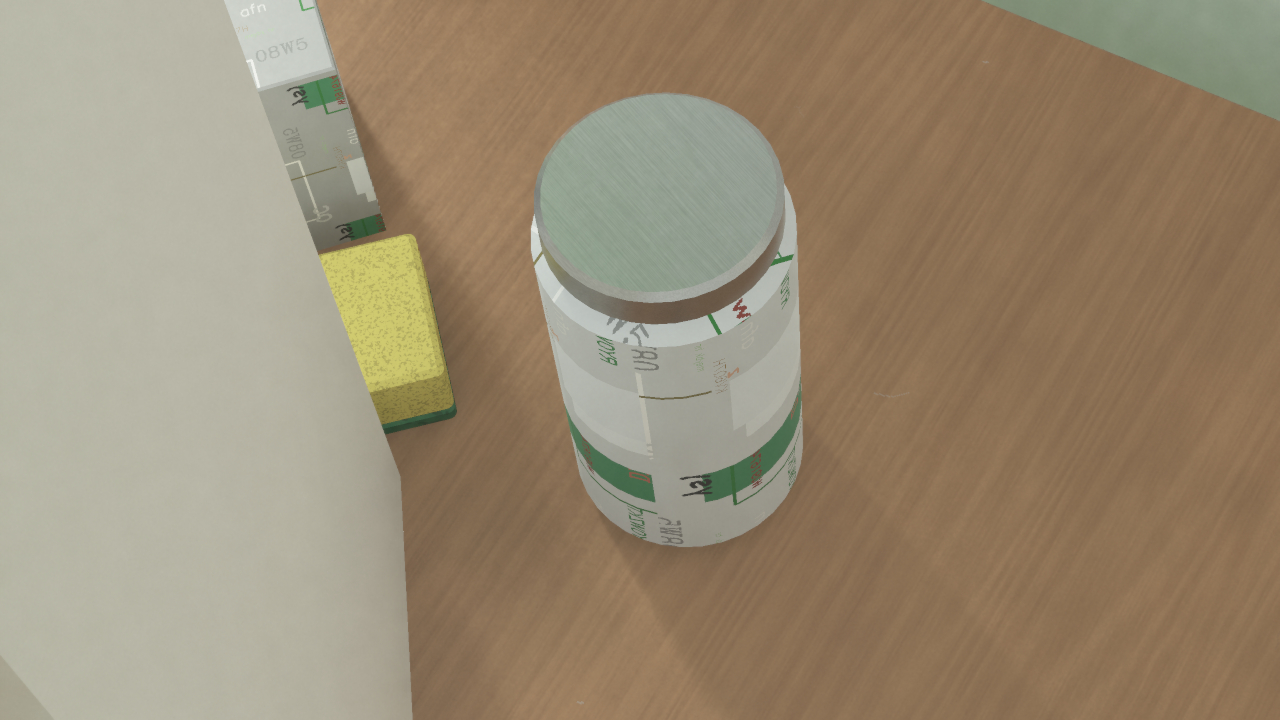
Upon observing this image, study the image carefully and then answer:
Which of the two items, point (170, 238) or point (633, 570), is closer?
point (170, 238)

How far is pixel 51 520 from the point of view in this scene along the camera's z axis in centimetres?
33.4

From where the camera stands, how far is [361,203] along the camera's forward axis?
0.767 meters

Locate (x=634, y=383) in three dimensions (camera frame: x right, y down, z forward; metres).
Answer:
(-0.002, 0.006, 0.622)

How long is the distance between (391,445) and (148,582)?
0.356m

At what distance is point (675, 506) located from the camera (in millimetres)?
686

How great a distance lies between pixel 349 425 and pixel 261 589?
0.518 feet

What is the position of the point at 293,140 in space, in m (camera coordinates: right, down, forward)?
(-0.111, -0.070, 0.727)

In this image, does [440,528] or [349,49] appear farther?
[349,49]

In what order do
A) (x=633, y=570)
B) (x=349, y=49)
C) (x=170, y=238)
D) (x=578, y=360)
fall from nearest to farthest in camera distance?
1. (x=170, y=238)
2. (x=578, y=360)
3. (x=633, y=570)
4. (x=349, y=49)

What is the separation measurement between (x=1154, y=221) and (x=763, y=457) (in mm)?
177

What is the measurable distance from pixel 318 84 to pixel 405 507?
13.7 cm

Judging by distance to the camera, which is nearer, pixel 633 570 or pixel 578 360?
pixel 578 360

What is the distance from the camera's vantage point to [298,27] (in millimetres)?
713

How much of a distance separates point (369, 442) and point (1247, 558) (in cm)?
27.1

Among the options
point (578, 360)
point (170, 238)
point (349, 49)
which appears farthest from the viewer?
point (349, 49)

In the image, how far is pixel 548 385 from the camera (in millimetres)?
750

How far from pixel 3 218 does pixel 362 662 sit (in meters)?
0.301

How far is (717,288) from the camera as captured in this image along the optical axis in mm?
589

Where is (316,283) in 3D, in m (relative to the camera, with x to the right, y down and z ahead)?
(-0.087, -0.021, 0.611)

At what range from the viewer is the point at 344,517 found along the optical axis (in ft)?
2.002

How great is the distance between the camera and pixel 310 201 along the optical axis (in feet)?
2.484

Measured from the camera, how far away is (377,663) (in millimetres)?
638
